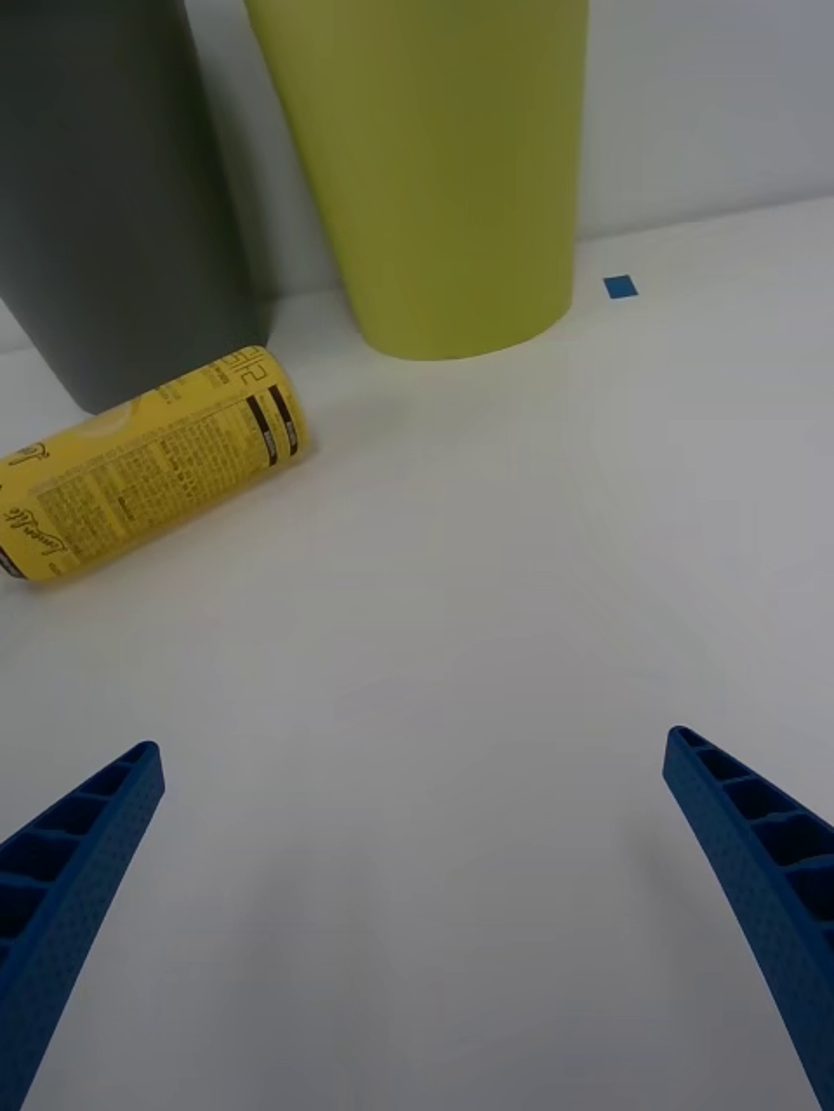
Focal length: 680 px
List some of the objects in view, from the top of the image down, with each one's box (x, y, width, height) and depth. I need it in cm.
1. yellow-green bin: [247, 0, 340, 359]; 35.4 cm
2. dark gray bin: [0, 0, 266, 411]; 40.4 cm
3. yellow can: [0, 347, 308, 233]; 32.2 cm

